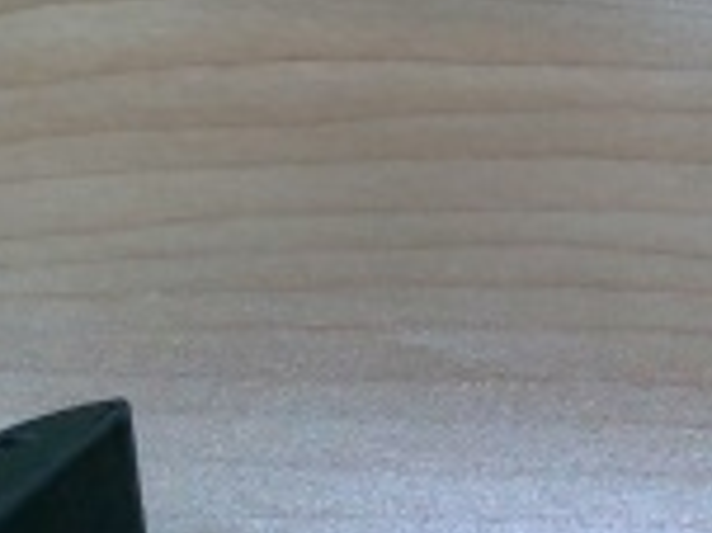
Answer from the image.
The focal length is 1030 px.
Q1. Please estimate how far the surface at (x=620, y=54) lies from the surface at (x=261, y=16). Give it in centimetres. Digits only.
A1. 4.8

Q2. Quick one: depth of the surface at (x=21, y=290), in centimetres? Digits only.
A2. 12.4

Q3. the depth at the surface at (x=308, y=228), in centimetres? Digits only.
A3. 12.4

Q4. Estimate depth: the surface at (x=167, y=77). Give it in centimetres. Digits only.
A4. 14.0

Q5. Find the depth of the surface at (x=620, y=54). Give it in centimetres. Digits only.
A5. 13.3

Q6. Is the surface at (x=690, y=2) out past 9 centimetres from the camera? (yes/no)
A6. yes

